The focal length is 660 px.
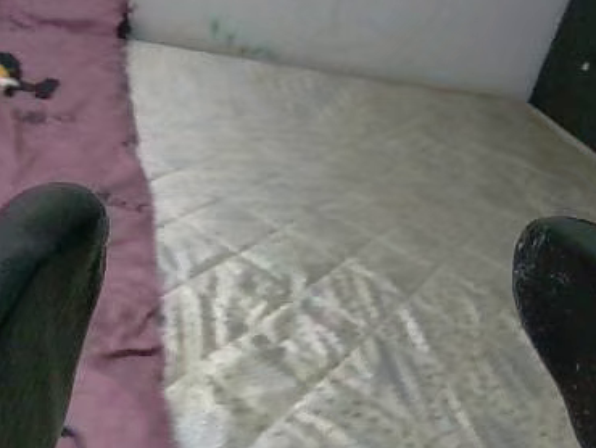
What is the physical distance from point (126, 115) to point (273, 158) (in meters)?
0.248

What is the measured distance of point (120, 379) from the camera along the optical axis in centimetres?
55.7

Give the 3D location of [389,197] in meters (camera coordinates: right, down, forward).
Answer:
(0.145, -0.043, 1.064)

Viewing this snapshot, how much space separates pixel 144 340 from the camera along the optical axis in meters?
0.619

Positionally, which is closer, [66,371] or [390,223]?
[66,371]

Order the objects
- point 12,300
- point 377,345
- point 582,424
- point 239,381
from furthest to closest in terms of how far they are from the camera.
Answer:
point 377,345
point 239,381
point 582,424
point 12,300

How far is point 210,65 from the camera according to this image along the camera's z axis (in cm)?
140.3

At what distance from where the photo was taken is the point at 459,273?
35.92 inches

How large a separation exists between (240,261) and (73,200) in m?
0.715

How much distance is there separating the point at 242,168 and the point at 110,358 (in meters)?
0.488

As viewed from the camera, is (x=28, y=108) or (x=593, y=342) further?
(x=28, y=108)

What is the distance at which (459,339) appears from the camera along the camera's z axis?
30.87 inches

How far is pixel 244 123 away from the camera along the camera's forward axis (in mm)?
1179

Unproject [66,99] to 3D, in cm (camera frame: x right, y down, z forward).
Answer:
(-37.3, -20.1, 103.2)

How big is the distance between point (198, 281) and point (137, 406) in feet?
0.744

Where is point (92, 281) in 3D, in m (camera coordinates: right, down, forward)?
(-0.030, 0.008, 0.095)

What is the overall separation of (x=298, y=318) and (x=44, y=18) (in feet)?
2.852

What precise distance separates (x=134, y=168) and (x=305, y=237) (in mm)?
249

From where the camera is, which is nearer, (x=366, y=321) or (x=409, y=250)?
(x=366, y=321)

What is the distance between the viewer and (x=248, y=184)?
3.211 feet

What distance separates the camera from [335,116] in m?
1.322

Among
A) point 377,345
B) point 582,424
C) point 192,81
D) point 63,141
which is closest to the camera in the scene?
point 582,424

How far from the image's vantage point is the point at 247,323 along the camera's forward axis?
712 mm
